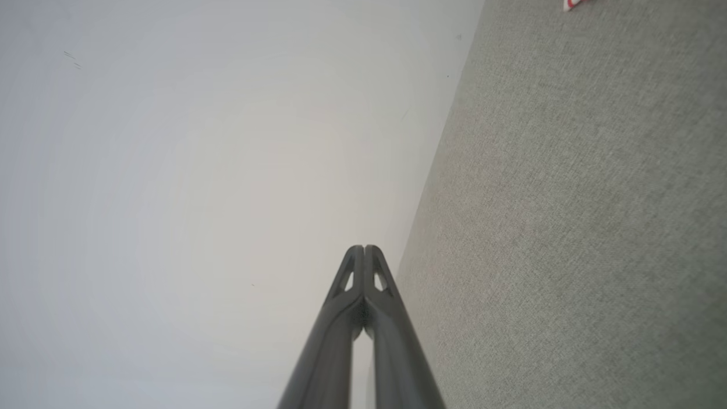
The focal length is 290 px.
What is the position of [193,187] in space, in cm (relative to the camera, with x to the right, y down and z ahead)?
(-34.4, -3.4, 58.1)

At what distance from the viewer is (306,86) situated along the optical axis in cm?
55.0

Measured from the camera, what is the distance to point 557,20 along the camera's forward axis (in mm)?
187

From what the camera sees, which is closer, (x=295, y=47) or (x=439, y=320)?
(x=439, y=320)

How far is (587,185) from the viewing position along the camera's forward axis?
148 mm

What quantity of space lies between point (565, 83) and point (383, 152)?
1.496 feet

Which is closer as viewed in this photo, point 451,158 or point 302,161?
point 451,158

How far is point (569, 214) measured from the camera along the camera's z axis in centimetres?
15.6

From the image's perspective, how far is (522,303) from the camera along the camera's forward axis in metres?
0.177

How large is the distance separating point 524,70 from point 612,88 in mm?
79

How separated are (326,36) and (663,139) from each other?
1.709ft

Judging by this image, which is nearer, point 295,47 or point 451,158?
point 451,158

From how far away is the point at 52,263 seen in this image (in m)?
0.587

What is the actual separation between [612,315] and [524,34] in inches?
7.96

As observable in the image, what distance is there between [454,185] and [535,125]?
0.366 ft

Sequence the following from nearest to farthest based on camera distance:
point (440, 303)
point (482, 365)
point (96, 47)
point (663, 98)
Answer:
point (663, 98) < point (482, 365) < point (440, 303) < point (96, 47)

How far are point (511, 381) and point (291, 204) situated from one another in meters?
0.529

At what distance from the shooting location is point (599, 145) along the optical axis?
14.5cm

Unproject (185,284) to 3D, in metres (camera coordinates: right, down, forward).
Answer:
(-0.423, 0.190, 0.661)

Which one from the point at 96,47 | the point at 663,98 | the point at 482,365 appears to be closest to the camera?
the point at 663,98

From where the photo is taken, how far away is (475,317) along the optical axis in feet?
0.724

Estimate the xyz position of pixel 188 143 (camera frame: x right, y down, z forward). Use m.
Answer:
(-0.332, -0.116, 0.550)

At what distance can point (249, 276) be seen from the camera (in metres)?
0.666
